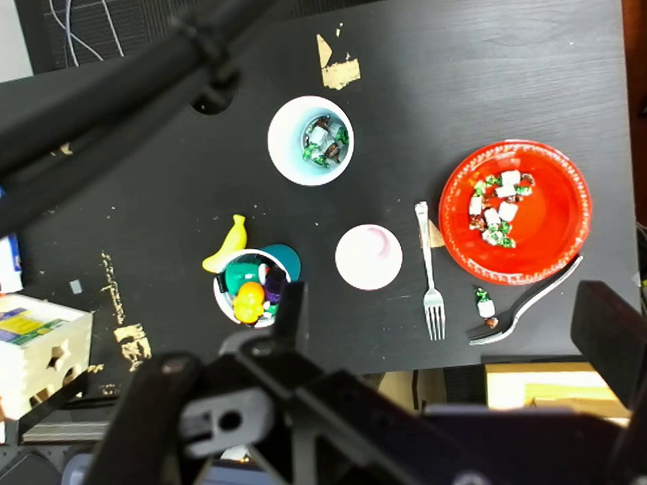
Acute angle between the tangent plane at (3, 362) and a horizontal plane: 1 degree
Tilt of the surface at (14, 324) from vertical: 3 degrees
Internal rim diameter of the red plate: 162 mm
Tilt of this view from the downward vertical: 16 degrees
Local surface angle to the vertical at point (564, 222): 38 degrees
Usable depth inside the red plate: 47 mm
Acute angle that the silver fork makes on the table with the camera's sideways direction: 79 degrees
